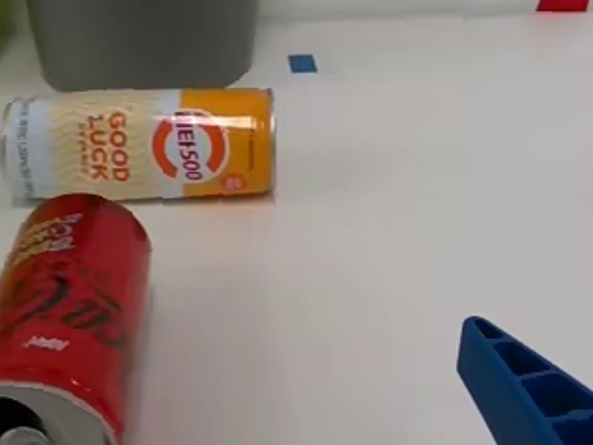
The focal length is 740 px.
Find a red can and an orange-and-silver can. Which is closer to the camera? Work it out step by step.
Red can: at (42, 397), depth ≈ 19.2 cm
Orange-and-silver can: at (216, 143), depth ≈ 34.7 cm
Compare the depths: 19.2 < 34.7
Answer: red can
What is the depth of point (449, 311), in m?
0.287
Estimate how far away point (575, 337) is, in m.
0.271
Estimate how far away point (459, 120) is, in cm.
44.7
